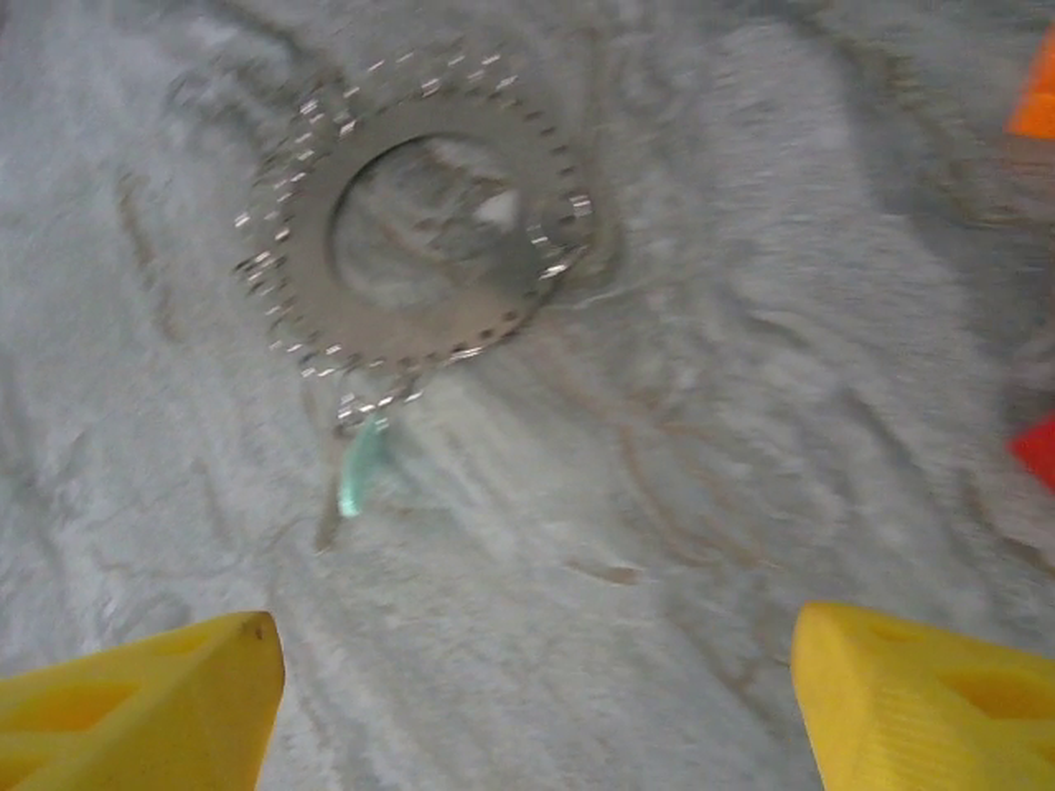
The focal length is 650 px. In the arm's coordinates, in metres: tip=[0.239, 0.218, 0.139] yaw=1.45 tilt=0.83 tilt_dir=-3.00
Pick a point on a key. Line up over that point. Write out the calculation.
Key: at (360, 470)
Going straight down, the gripper lands at: (644, 632)
Gap right in the image ≈ -0.103 m
Gap up in the image ≈ 0.060 m
Image right, in the arm's axes = (cos(yaw), sin(yaw)) = (cos(1.45), sin(1.45)) = (0.121, 0.993)
Image up, in the arm's axes = (-sin(yaw), cos(yaw)) = (-0.993, 0.121)
Move = gap right * image right + gap up * image up = -0.103 * (0.121, 0.993) + 0.060 * (-0.993, 0.121) = (-0.072, -0.095) m
Goal = tip + move = (0.239, 0.218) + (-0.072, -0.095) = (0.167, 0.123) m
Length of the move = sqrt((-0.072)^2 + (-0.095)^2) = 0.119 m
Lined up before the move (within 0.02 m)? 0.119 >= 0.02, so no
